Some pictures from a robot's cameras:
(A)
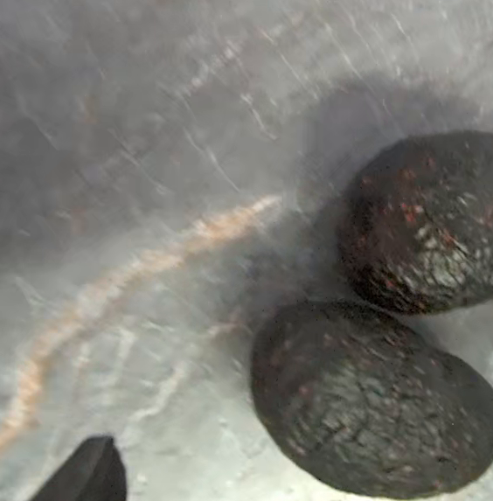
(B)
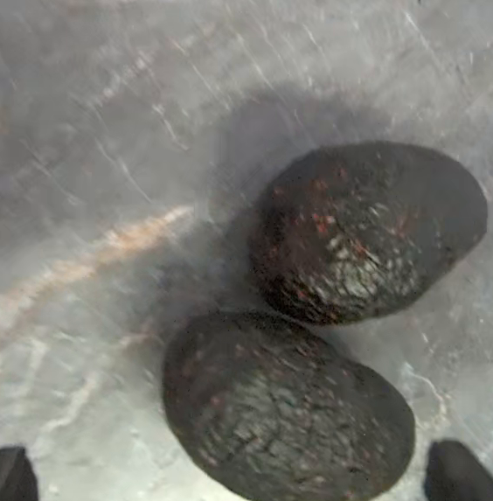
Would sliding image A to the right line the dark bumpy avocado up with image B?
No.
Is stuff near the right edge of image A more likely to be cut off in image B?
No.
